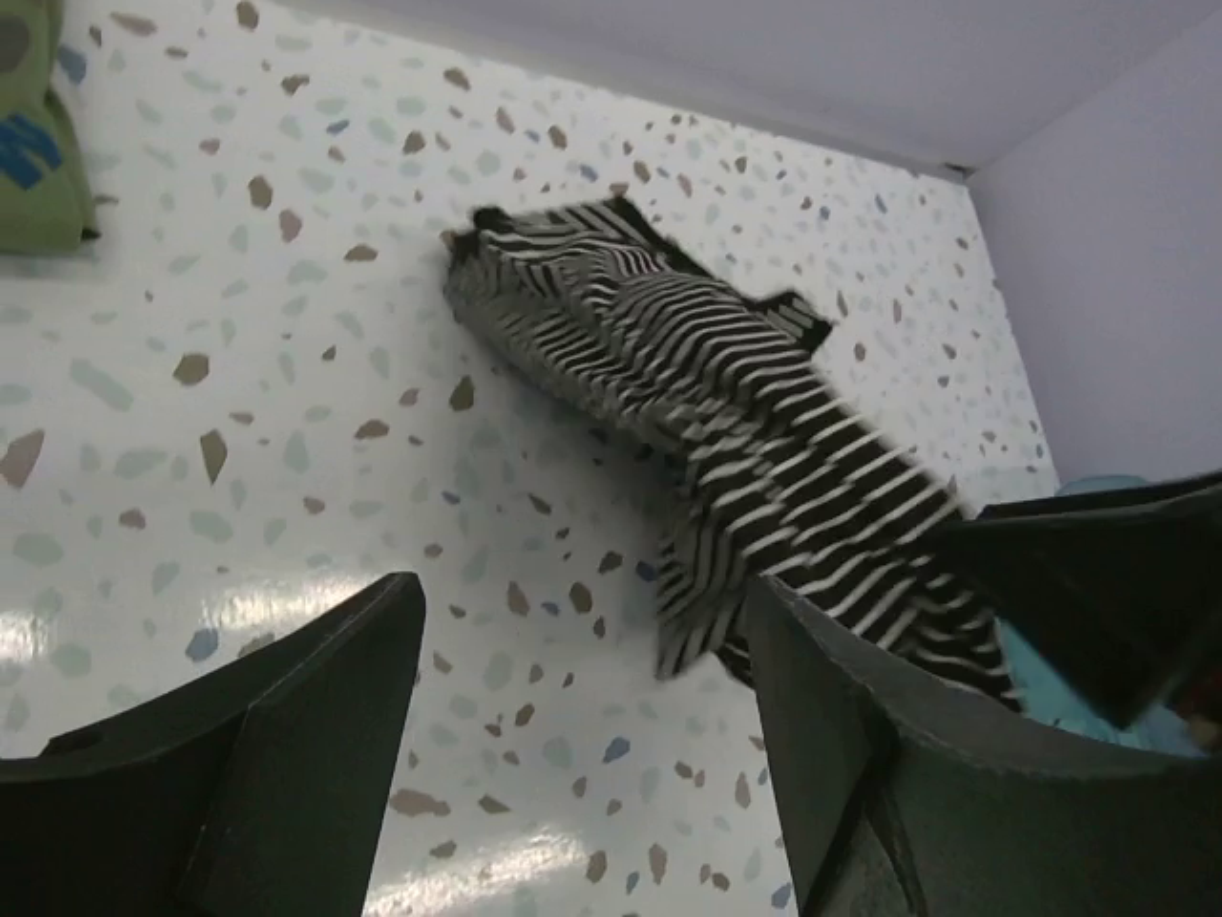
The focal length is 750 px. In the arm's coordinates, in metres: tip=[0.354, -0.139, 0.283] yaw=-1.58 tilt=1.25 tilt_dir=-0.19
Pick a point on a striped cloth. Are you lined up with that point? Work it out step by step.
Striped cloth: at (795, 495)
Going straight down, the gripper lands at: (339, 682)
Error right in the image ~ 0.112 m
Error up in the image ~ 0.055 m
Image right, in the arm's axes = (cos(yaw), sin(yaw)) = (cos(-1.58), sin(-1.58)) = (-0.009, -1.000)
Image up, in the arm's axes = (-sin(yaw), cos(yaw)) = (1.000, -0.009)
Move = error right * image right + error up * image up = 0.112 * (-0.009, -1.000) + 0.055 * (1.000, -0.009) = (0.054, -0.112) m
New position = tip + move = (0.354, -0.139) + (0.054, -0.112) = (0.408, -0.251) m
Distance to move = sqrt(0.054**2 + (-0.112)**2) = 0.124 m
Lined up (within 0.02 m)? 0.124 >= 0.02, so no
